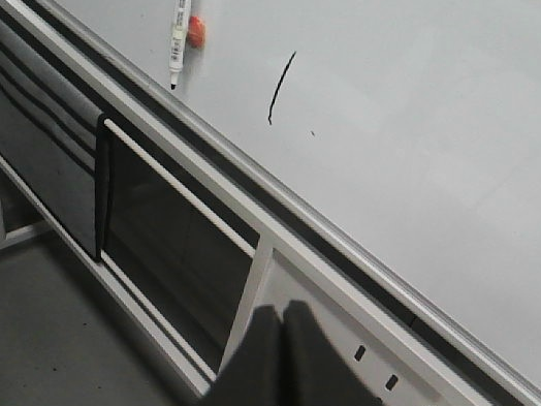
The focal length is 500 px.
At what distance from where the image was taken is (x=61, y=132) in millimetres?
751

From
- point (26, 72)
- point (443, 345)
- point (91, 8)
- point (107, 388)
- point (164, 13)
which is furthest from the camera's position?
point (107, 388)

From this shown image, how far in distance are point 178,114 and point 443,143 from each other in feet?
0.976

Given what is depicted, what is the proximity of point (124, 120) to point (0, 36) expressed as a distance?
0.994 ft

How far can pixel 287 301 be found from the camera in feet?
1.778

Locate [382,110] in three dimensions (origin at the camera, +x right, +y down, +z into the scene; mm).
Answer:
(84, -69, 376)

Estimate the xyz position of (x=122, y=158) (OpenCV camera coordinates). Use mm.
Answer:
(-200, -60, 692)

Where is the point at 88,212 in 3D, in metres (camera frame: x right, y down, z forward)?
(-0.279, 0.014, 0.786)

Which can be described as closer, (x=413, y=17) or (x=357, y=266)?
(x=413, y=17)

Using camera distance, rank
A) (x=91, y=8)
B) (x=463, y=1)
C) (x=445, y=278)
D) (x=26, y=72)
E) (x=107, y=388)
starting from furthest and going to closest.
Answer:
(x=107, y=388) > (x=26, y=72) > (x=91, y=8) > (x=445, y=278) > (x=463, y=1)

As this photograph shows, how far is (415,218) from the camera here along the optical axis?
1.272ft

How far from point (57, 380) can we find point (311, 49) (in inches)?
39.17

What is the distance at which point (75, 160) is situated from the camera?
0.749 metres

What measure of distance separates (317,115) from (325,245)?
4.91 inches

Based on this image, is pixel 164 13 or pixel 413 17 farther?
pixel 164 13

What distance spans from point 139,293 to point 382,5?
0.582 metres

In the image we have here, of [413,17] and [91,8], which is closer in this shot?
[413,17]

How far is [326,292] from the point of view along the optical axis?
0.480 meters

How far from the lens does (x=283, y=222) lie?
50.8 cm

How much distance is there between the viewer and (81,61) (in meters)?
0.653

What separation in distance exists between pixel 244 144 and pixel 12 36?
19.20 inches

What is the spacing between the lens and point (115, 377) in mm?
1142

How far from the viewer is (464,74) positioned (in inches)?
12.94
